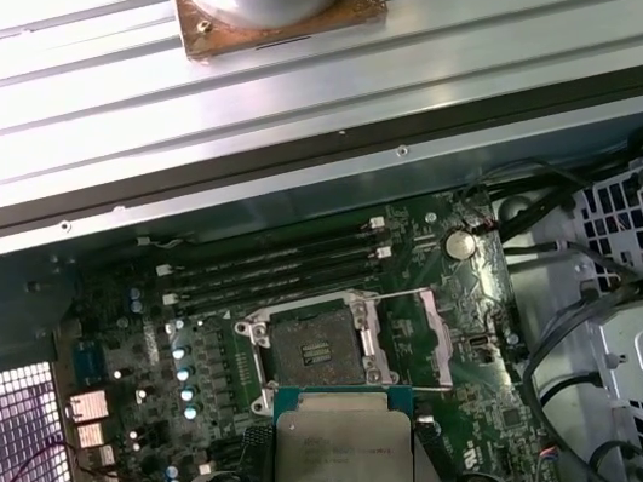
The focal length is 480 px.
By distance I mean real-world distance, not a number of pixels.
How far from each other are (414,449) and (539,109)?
138 mm

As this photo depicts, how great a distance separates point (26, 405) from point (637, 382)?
333 mm

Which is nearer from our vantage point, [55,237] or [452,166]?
[55,237]

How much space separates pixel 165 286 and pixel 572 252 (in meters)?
0.291

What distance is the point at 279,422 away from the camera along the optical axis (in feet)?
0.496

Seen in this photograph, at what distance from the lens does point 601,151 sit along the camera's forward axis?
33.2 cm

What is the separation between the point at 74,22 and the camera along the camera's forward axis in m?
0.375

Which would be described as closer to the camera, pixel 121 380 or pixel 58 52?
pixel 121 380

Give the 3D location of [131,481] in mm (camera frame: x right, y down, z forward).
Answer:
(-126, 160, 310)

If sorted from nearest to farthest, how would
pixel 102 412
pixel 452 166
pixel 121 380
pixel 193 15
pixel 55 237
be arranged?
1. pixel 55 237
2. pixel 452 166
3. pixel 102 412
4. pixel 121 380
5. pixel 193 15

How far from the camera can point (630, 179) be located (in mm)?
286

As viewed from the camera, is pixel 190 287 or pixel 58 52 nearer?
pixel 190 287

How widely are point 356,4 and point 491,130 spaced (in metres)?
0.225

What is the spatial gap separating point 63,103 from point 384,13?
256 mm

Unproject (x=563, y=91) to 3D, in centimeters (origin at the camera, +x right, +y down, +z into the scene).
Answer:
(9.6, -6.0, 19.3)

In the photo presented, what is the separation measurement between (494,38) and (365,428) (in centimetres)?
33.1

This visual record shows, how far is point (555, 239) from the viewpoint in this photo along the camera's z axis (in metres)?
0.355

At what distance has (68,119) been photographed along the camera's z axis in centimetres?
36.8

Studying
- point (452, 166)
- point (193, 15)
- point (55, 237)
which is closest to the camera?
point (55, 237)

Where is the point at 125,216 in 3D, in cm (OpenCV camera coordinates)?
(-7.8, -1.0, 19.0)

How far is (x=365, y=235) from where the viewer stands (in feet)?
1.097

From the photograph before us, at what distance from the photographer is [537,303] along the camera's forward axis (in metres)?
0.348

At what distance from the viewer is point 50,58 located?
0.372 metres
